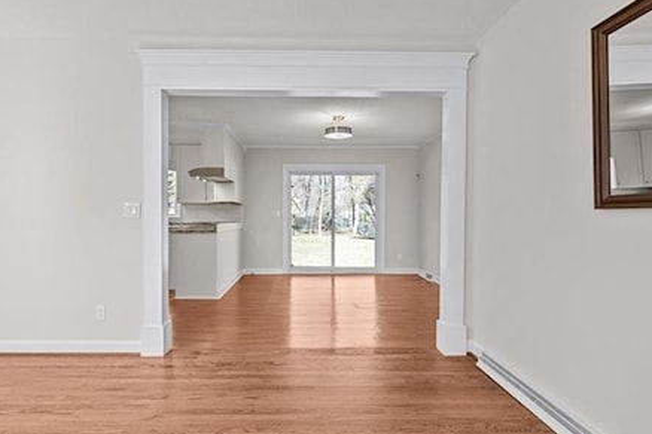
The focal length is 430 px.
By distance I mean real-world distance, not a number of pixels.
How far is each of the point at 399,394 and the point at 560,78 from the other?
203cm

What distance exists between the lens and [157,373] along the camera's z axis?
9.69ft

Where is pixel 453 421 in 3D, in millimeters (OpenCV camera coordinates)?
(681, 1105, 2328)

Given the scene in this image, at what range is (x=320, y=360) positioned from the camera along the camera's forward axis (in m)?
3.26

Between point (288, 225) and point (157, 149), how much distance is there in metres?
5.10

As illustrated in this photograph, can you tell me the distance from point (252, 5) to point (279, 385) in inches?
97.1

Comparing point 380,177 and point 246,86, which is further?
point 380,177

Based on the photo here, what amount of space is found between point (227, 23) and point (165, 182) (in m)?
1.32

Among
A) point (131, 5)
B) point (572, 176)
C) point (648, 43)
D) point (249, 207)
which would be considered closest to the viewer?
point (648, 43)

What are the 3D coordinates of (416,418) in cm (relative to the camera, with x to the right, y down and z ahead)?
(49, 110, 235)

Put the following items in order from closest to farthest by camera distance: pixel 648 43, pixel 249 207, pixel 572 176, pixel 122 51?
pixel 648 43 → pixel 572 176 → pixel 122 51 → pixel 249 207

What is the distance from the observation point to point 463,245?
3.53m

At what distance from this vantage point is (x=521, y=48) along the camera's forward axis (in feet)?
9.14

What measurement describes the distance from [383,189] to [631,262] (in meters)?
6.57

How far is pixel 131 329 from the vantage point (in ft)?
11.0

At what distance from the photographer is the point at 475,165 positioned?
3.47m

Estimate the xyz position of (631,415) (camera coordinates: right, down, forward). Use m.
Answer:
(1.28, 0.84, 1.86)

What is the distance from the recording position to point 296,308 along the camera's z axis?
5.13 meters

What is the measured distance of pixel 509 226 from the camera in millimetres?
2907

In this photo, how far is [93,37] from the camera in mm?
3255

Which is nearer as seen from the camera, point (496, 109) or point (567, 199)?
point (567, 199)

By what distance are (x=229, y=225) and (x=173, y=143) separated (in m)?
1.89

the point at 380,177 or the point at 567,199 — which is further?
the point at 380,177
